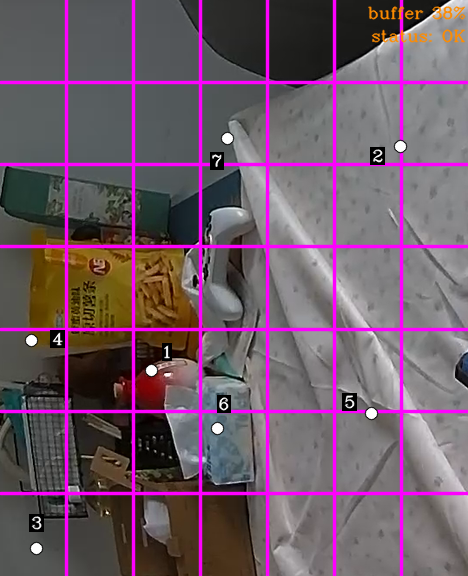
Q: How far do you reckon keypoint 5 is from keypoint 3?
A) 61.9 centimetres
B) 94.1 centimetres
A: B
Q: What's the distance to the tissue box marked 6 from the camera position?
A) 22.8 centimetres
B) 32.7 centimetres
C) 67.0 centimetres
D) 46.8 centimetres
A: C
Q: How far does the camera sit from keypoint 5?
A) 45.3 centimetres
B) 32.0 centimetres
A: A
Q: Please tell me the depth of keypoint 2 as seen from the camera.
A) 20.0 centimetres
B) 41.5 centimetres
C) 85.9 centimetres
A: B
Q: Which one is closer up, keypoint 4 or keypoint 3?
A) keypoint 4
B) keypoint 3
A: A
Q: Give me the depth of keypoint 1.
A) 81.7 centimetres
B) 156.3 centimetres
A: A
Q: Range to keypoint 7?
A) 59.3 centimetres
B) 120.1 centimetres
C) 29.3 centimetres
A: B
